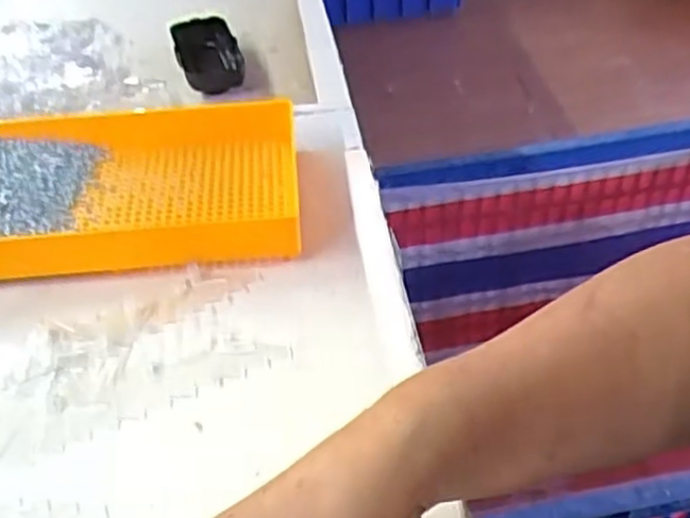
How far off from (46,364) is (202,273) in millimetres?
111

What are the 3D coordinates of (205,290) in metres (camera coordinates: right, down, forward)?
(-0.087, 0.021, 0.488)

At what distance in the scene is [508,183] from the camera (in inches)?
45.55

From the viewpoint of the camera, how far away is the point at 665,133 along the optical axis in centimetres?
118.3

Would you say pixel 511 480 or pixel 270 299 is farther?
pixel 270 299

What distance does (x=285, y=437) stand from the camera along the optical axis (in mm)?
405

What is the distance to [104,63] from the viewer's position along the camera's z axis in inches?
27.38

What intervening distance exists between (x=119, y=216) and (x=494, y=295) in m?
0.896

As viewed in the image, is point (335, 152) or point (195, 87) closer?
point (335, 152)

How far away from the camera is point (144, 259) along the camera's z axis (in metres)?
0.493

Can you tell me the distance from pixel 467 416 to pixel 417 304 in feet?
3.341

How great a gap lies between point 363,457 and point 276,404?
0.160 meters

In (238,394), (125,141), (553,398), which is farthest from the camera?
(125,141)

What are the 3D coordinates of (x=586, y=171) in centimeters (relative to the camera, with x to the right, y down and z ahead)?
(37.1, -13.2, 118.2)

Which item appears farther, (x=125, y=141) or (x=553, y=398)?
(x=125, y=141)

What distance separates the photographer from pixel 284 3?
0.810m

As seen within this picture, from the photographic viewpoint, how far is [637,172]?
3.972 ft

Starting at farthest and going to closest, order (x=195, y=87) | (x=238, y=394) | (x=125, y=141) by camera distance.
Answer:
(x=195, y=87) → (x=125, y=141) → (x=238, y=394)

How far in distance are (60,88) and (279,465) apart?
0.425 m

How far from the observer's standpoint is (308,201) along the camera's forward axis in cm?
55.4

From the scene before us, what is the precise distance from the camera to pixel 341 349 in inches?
17.57

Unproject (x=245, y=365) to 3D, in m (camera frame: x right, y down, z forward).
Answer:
(-0.058, 0.062, 0.443)

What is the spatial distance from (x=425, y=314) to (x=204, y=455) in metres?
0.944
